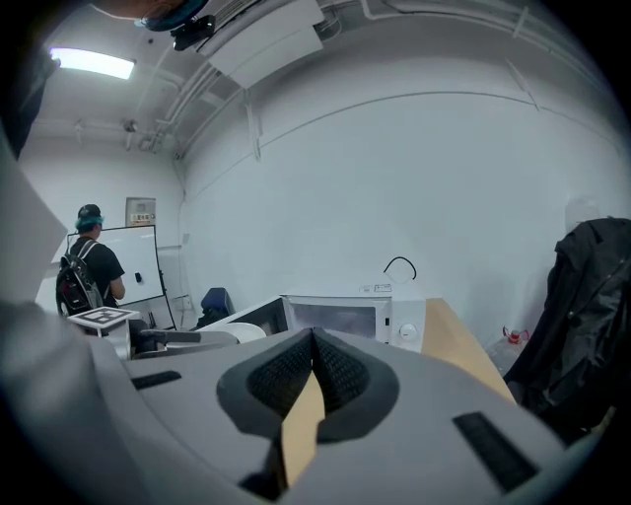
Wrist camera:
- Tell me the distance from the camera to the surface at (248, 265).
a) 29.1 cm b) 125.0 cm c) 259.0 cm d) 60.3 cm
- b
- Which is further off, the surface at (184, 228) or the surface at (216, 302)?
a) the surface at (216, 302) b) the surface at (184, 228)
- b
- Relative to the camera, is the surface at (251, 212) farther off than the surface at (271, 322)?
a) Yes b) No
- a
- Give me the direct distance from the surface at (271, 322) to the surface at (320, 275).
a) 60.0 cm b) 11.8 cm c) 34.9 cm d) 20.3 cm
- a
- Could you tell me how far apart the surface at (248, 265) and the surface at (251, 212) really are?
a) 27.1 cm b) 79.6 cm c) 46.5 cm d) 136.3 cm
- c
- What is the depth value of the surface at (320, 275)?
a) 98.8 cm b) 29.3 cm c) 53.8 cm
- a
